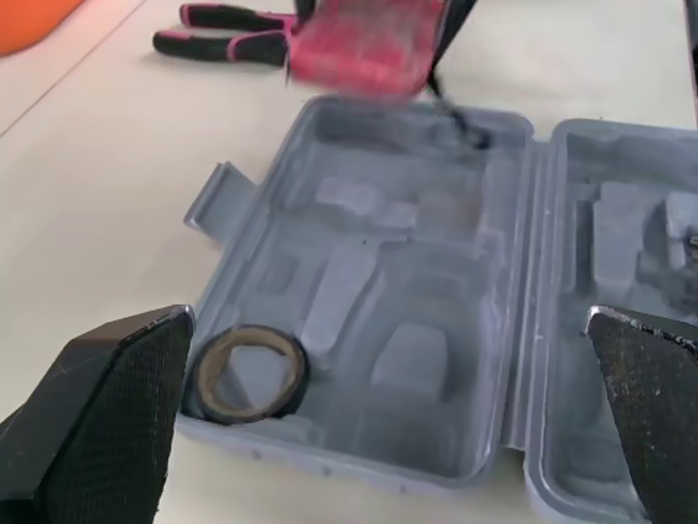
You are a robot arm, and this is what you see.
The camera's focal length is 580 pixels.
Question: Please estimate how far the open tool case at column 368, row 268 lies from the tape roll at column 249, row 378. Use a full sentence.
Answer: The vector from the open tool case at column 368, row 268 to the tape roll at column 249, row 378 has a length of 6.9 cm.

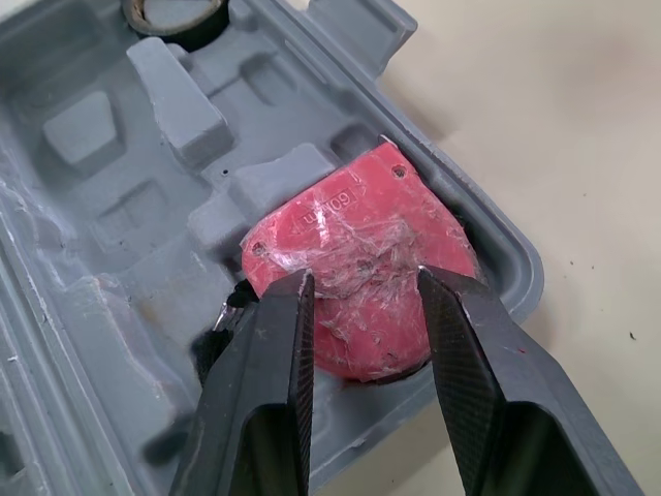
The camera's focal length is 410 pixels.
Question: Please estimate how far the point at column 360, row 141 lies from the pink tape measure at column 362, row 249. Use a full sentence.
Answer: The vector from the point at column 360, row 141 to the pink tape measure at column 362, row 249 has a length of 4.4 cm.

